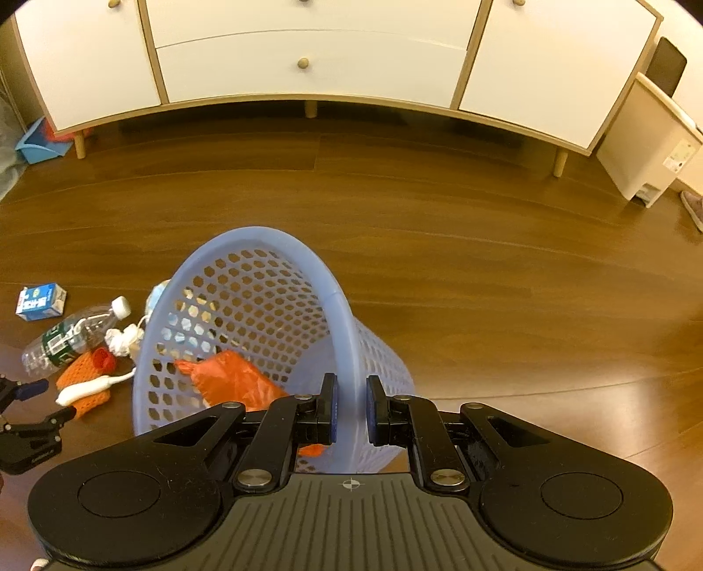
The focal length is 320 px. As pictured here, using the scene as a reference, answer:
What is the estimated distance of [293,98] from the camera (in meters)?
0.566

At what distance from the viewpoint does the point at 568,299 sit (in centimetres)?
54.0

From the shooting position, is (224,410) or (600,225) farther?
(600,225)

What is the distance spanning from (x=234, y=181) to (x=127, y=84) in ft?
1.218

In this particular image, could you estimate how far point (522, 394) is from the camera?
1.470 ft

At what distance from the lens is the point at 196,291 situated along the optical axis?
0.229 metres

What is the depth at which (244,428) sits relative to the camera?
8.7cm

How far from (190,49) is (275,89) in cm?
20.6

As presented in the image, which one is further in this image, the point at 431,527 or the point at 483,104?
the point at 483,104

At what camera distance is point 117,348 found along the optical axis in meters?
0.389

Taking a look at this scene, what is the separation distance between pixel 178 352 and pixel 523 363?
1.586 ft

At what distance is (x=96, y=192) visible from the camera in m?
0.558

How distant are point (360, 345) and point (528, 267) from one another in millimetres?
547

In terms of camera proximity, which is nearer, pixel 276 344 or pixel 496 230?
pixel 276 344

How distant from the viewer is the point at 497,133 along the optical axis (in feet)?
2.513

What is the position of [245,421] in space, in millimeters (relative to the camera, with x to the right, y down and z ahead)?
(-32, 34, 89)

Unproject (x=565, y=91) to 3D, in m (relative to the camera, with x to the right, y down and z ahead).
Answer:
(0.456, -0.460, 0.473)

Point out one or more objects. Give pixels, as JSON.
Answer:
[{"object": "shoe", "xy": [693, 209]}]
